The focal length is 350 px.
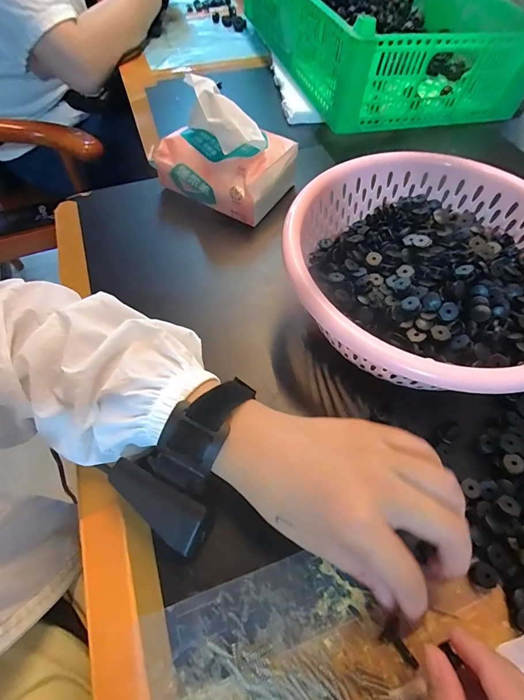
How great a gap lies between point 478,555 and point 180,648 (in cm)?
19.1

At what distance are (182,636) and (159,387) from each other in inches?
5.81

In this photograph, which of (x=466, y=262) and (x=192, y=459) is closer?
(x=192, y=459)

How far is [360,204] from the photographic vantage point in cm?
33.6

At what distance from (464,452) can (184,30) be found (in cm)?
88.4

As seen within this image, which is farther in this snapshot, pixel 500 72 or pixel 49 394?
pixel 500 72

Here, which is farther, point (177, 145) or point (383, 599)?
point (177, 145)

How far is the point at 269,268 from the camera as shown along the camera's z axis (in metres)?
0.368

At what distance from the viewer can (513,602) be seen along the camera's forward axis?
0.206m

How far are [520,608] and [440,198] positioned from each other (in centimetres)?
32.5

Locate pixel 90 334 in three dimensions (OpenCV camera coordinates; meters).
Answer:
(-0.114, -0.010, 0.231)

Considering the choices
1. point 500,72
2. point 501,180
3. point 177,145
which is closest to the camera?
point 501,180

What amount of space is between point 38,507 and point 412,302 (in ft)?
1.187

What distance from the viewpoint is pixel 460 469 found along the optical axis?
26.0 centimetres

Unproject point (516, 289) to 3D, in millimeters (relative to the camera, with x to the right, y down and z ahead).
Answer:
(201, -48, 274)

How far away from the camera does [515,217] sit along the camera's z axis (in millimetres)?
302

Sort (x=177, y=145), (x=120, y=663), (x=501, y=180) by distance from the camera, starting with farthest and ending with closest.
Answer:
(x=177, y=145)
(x=501, y=180)
(x=120, y=663)

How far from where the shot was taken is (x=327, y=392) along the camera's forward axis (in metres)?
0.296

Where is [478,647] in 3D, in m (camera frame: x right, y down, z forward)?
(0.101, 0.138, 0.161)

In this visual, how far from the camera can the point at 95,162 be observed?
0.834 meters

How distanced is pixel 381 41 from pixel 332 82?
0.277 feet

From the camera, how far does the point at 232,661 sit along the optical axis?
19.7cm

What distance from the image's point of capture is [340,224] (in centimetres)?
34.0
